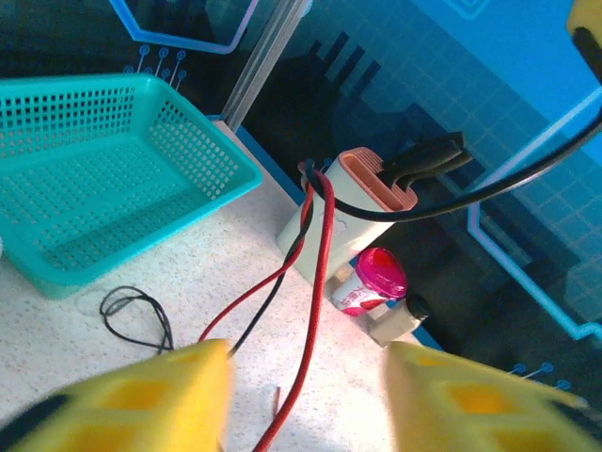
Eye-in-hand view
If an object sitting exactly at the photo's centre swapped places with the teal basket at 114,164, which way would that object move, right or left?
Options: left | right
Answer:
left
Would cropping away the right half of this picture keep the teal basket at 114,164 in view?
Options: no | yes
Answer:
yes
